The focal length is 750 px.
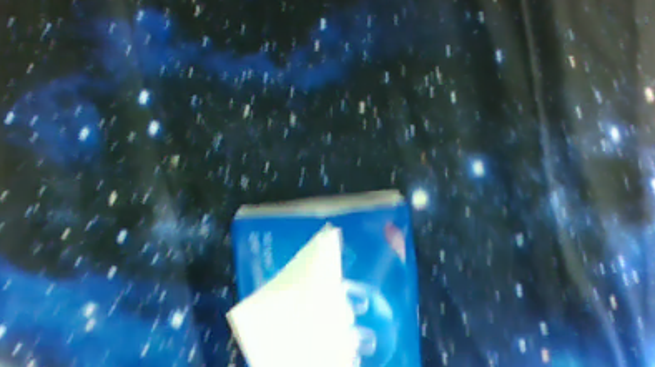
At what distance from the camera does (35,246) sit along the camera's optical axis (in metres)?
0.394

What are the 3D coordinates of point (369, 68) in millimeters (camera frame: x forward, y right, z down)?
(394, 22, -60)

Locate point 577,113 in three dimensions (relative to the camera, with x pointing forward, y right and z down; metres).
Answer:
(0.394, 0.128, -0.036)

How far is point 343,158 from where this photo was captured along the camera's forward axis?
1.300 feet

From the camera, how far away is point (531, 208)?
15.68 inches

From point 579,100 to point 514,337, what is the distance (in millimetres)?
128

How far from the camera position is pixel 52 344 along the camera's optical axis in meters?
0.397

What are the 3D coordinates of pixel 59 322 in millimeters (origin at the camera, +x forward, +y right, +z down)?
(396, -144, 75)

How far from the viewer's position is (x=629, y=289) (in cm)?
40.1

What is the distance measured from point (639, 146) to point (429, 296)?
0.434 ft

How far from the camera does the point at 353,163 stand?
39.6 cm

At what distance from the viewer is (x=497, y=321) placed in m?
0.400

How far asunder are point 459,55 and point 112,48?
0.180m

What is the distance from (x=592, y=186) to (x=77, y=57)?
27.6 centimetres

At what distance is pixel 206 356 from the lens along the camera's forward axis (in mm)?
400

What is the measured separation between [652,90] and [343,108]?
0.158m

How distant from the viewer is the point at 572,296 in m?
0.400
